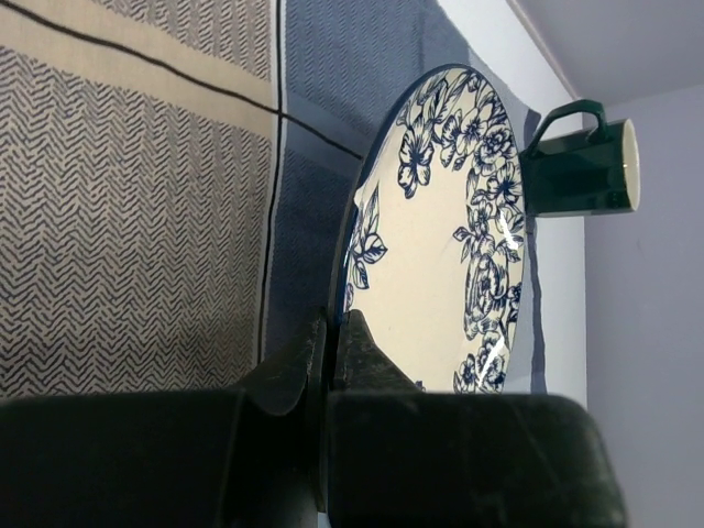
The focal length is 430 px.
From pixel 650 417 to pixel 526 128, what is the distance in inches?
20.59

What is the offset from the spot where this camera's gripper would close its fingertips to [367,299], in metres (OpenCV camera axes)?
(0.011, -0.004, 0.023)

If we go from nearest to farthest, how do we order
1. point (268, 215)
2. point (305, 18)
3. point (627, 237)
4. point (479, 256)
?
point (268, 215) < point (305, 18) < point (479, 256) < point (627, 237)

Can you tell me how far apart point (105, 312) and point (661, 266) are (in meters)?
0.795

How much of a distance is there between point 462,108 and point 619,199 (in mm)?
239

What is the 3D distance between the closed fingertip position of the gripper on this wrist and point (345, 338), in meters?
0.037

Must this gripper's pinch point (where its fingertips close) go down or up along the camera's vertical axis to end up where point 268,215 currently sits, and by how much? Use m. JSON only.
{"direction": "up", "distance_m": 0.042}

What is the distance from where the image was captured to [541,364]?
492 mm

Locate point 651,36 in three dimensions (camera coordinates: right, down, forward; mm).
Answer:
(399, -314, 573)

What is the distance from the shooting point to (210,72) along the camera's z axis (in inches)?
7.06

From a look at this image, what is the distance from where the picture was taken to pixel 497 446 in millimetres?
31

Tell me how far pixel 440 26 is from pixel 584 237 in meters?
0.565

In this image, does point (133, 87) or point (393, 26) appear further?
point (393, 26)

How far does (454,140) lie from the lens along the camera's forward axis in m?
0.222

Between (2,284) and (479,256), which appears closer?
(2,284)

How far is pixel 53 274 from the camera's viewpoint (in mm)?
134

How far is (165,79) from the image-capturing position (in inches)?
6.45

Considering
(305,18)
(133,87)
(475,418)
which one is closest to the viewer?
(475,418)

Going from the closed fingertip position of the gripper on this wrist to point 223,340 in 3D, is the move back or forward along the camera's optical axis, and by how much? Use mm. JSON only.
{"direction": "forward", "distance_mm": 30}

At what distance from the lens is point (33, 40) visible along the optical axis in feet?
0.436

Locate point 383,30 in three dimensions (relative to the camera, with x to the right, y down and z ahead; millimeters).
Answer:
(18, -155, 276)

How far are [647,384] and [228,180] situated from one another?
76.1 cm

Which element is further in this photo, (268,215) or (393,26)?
(393,26)

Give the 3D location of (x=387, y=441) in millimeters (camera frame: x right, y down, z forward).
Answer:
(2, 13, 32)

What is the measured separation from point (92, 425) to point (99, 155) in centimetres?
14.2

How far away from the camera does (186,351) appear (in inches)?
6.57

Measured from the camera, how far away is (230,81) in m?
0.187
